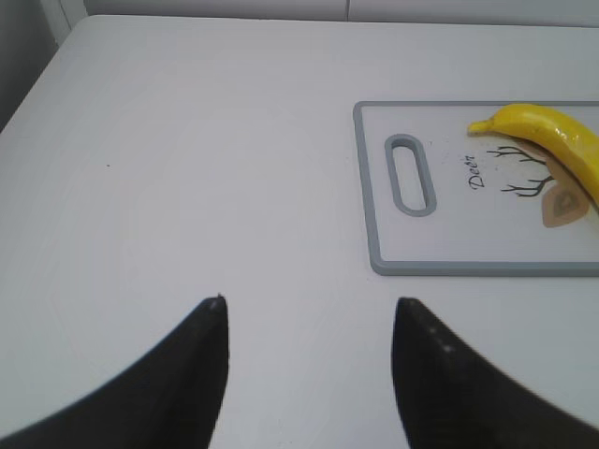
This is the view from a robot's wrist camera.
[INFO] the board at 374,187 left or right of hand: right
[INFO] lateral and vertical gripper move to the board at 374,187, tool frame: right: 67 millimeters, down: 62 millimeters
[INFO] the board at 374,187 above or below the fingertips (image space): above
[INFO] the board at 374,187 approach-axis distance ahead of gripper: 326 millimeters
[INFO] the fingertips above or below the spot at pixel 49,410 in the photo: above
